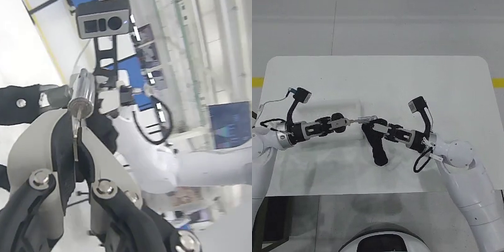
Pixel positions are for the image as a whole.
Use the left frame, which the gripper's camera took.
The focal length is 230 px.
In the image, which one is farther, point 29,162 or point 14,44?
point 14,44

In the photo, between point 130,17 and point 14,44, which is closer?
point 130,17

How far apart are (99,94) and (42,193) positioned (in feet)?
0.452

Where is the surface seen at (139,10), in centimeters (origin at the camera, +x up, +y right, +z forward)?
(238.1, 29.2, 476.6)

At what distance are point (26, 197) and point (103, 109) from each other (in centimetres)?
14.5

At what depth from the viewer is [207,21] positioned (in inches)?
197.49

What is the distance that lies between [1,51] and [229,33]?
17.232 ft

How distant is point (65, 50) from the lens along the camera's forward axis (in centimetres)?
356.7

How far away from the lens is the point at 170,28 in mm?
5042

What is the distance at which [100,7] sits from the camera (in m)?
0.271

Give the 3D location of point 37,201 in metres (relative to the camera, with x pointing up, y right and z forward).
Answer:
(-0.029, -0.033, 0.080)

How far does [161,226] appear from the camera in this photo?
0.275 feet

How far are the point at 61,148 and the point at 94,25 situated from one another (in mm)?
213

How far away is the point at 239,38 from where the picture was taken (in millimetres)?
4919

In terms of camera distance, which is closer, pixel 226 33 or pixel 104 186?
pixel 104 186

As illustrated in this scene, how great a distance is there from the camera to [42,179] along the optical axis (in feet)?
0.280

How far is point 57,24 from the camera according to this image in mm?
3456
